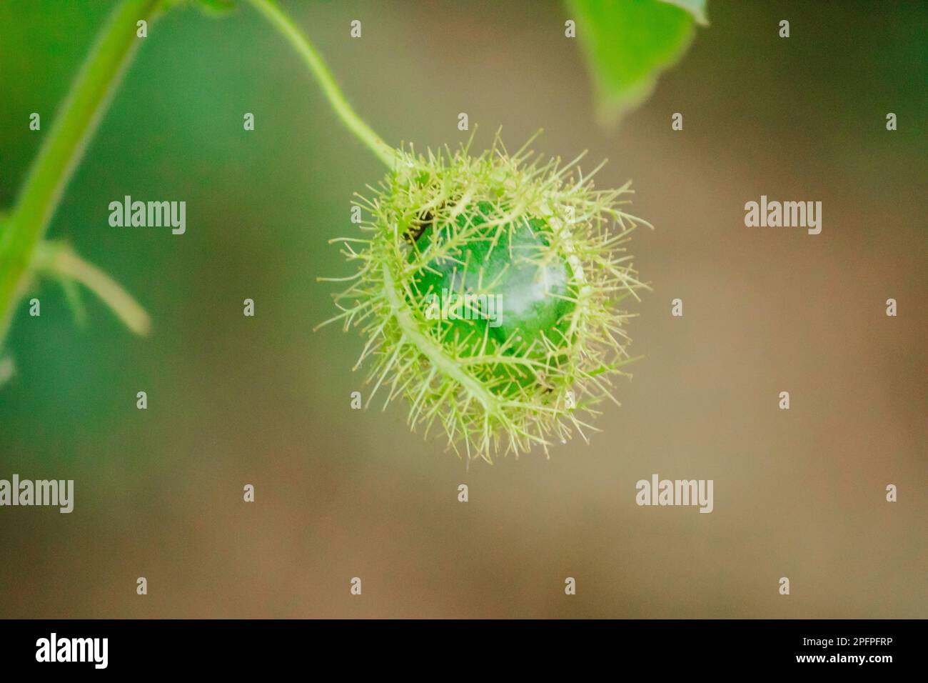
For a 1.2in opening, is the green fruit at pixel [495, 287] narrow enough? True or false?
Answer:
True
